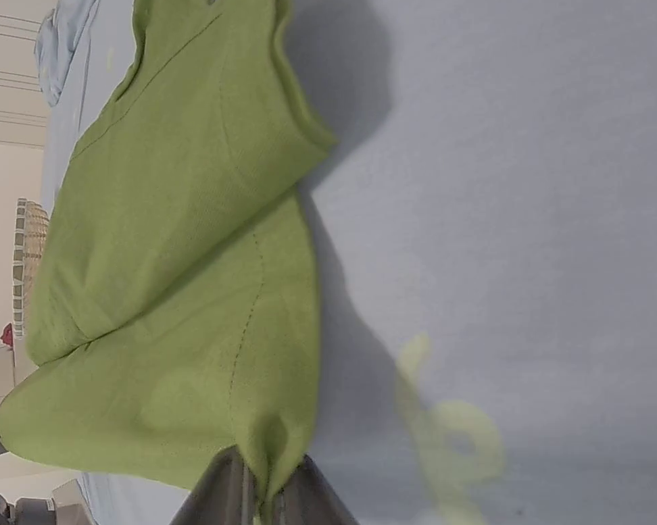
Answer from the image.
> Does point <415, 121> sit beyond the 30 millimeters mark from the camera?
Yes.
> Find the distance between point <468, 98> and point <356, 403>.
Around 74 millimeters.
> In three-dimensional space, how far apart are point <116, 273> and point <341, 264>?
Around 112 millimeters.
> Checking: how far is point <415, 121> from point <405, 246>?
Around 28 millimeters.
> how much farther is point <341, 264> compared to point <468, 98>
Around 21 millimeters.
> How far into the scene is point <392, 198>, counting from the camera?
Around 80 millimeters.
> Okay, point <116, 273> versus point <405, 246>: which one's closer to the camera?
Point <405, 246>.
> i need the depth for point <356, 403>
Around 85 millimeters.
